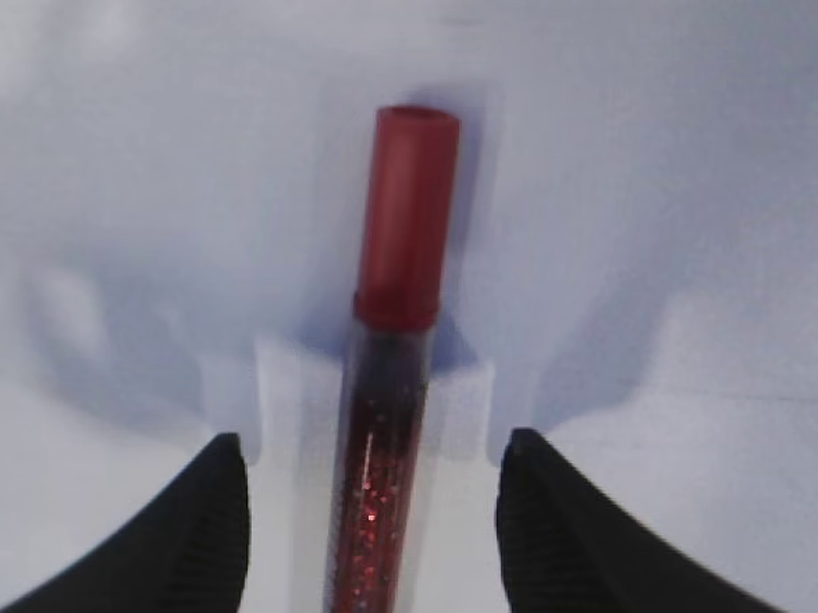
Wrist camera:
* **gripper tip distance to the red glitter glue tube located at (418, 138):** 5.6 centimetres
